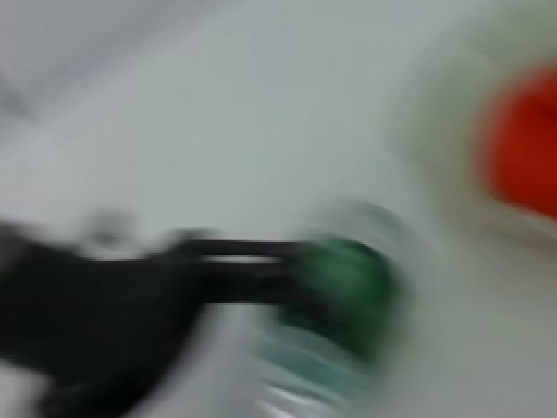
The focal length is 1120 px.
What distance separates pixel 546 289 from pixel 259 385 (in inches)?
5.66

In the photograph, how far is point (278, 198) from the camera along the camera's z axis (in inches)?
25.23

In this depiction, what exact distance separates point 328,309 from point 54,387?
0.113 meters

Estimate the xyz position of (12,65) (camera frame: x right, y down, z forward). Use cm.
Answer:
(-21.1, -11.5, 91.7)

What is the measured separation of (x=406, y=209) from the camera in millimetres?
585

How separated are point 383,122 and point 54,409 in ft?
0.889

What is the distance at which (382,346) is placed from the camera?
1.684ft

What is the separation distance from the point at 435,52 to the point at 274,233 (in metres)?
0.152

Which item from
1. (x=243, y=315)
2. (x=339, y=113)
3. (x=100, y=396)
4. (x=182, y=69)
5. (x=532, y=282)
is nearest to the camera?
(x=100, y=396)

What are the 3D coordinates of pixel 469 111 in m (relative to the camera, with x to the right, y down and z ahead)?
(0.105, -0.053, 0.609)

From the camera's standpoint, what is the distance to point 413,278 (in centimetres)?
54.7

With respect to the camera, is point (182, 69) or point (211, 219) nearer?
point (211, 219)

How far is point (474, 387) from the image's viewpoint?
484mm

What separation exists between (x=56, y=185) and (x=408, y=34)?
0.828 ft

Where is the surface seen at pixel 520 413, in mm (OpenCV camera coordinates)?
(101, 85, 464)

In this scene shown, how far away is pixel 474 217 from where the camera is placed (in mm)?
556

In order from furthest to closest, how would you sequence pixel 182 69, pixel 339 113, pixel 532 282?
pixel 182 69
pixel 339 113
pixel 532 282

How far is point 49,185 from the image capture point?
76.0cm

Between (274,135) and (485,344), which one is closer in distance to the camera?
(485,344)

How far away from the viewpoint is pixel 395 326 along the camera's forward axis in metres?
0.522

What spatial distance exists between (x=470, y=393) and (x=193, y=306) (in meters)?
0.125

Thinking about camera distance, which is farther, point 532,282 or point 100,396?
point 532,282

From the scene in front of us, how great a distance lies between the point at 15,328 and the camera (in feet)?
1.425
